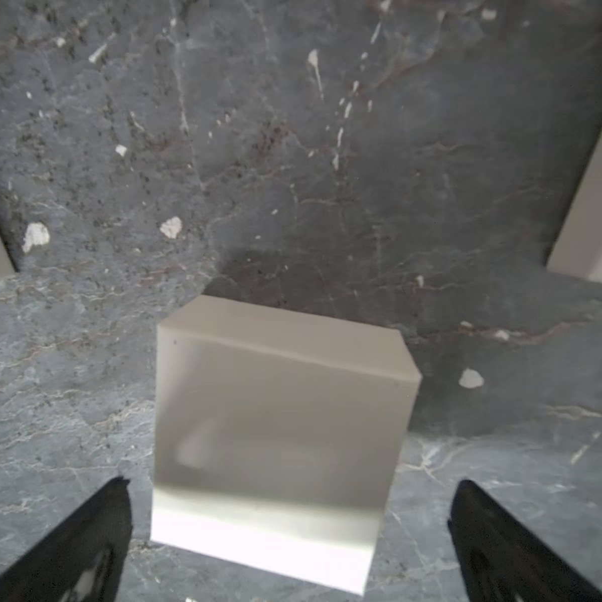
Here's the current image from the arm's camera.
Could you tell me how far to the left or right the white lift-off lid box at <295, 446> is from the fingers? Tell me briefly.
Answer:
Looks like 0.1 cm left.
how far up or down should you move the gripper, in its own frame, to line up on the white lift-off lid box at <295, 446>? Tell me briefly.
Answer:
Target offset 1.9 cm up.
